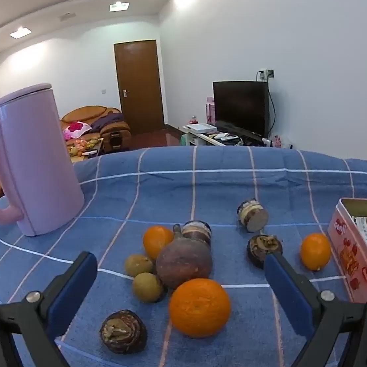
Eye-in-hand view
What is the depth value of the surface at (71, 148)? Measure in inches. 71.5 in
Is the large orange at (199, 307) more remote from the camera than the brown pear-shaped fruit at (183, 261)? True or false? false
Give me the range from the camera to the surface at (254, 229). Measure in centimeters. 23.2 cm
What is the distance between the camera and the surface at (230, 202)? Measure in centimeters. 27.7 cm
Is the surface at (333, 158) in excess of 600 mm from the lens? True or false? false
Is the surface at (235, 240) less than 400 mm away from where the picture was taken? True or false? true
